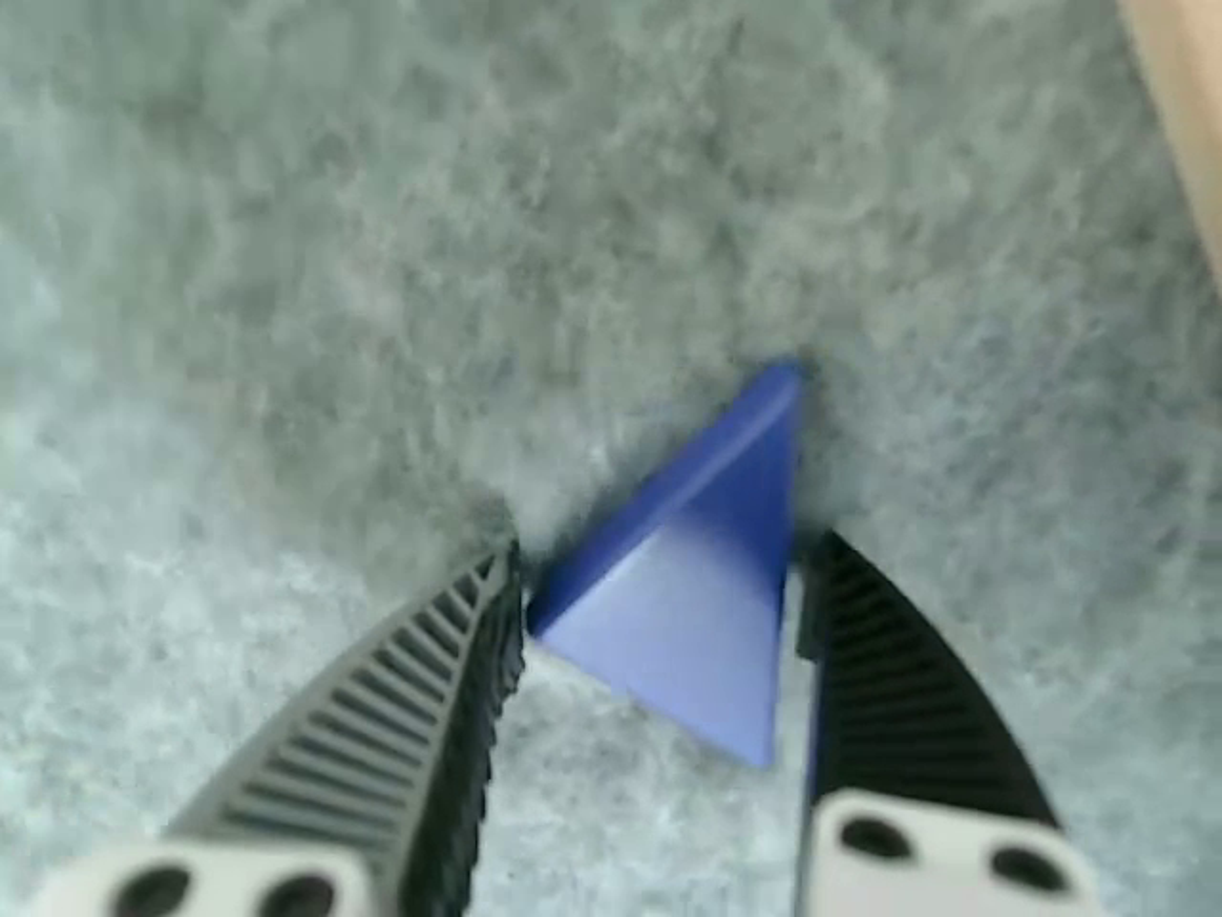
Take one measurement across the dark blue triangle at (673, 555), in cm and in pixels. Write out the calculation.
True size: about 3.2 cm
Edges: (579, 547), (789, 565)
Size in pixels = sqrt((789 - 579)^2 + (565 - 547)^2) = 211 px
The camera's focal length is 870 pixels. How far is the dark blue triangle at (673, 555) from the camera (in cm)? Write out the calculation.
Distance from the camera = focal length * true size / size in pixels = 870 * 3.2 / 211 = 13.2 cm
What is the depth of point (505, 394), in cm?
12.7
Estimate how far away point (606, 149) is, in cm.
11.1
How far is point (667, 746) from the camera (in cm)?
15.1
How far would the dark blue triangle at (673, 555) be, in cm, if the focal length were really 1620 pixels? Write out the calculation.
Distance from the camera = focal length * true size / size in pixels = 1620 * 3.2 / 211 = 24.6 cm
